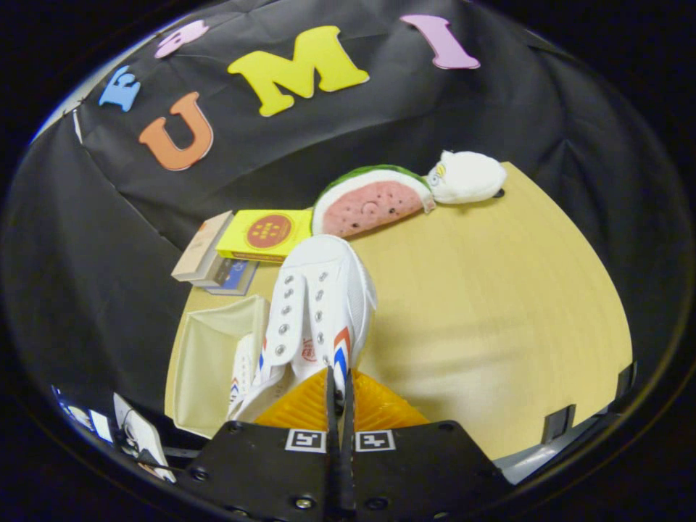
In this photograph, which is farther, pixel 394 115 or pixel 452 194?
pixel 394 115

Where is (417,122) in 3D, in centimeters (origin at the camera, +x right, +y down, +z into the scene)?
(21.9, -50.1, 58.8)

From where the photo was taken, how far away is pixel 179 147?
1.908 feet

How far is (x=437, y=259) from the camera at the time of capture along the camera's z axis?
0.45 m

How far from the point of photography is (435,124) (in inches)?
22.97

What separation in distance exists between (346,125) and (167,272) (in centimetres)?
101.2

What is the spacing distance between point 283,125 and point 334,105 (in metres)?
0.18

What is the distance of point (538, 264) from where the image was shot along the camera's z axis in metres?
0.34

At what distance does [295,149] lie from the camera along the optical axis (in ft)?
2.18

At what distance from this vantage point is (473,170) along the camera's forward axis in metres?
0.43

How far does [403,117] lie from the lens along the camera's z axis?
22.62 inches

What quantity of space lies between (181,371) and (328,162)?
76.0cm

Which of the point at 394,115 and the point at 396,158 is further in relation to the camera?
the point at 396,158

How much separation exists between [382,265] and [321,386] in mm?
398

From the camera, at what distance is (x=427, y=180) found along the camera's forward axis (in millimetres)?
531

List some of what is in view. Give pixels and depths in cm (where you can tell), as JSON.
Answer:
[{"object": "watermelon-slice plush", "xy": [374, 203], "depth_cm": 49.8}, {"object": "yellow box", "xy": [265, 233], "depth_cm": 60.0}, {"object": "open cream storage box", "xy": [204, 355], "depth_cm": 34.6}, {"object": "white canvas sneaker", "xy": [320, 304]}, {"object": "white plush toy", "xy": [468, 176], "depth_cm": 43.2}, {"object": "wooden table", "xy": [494, 304], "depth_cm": 33.3}]

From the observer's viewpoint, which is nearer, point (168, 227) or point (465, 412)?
point (465, 412)

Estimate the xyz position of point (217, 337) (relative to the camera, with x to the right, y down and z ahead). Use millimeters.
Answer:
(-270, 179, 402)
